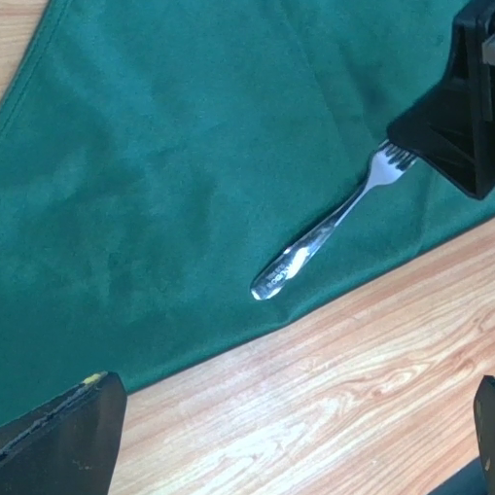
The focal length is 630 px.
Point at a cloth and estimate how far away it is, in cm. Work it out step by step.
Pixel: (217, 80)
Edges: (49, 1), (179, 369)
Size in pixels = sqrt((179 - 49)**2 + (369 - 1)**2) = 390 px
Actual size ~ 20.2 cm
Depth = focal length * actual size / size in pixels = 630 * 20.2 / 390 = 32.6 cm
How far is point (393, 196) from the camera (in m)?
0.404
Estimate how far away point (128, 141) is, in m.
0.335
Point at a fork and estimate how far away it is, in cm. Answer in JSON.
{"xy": [394, 160], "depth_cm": 39.3}
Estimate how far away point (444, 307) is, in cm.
41.8
